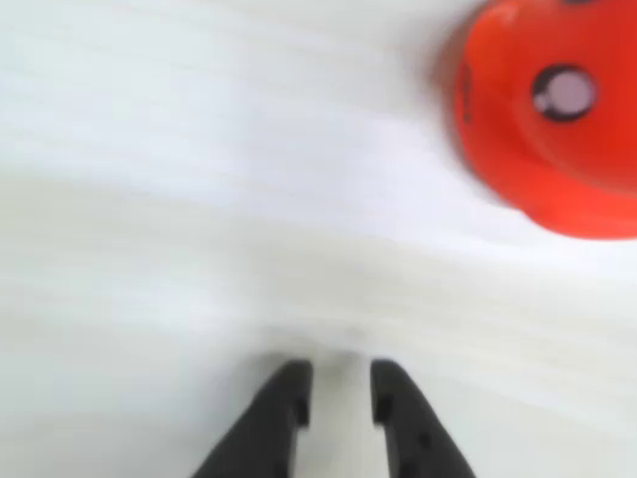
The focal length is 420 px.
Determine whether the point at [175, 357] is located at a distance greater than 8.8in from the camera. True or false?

False

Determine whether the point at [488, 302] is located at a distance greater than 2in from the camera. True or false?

True

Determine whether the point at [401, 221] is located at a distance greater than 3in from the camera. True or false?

True

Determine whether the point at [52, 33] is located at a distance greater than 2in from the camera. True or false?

True

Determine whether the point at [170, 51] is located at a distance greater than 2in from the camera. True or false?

True

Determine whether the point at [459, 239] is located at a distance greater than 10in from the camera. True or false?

False

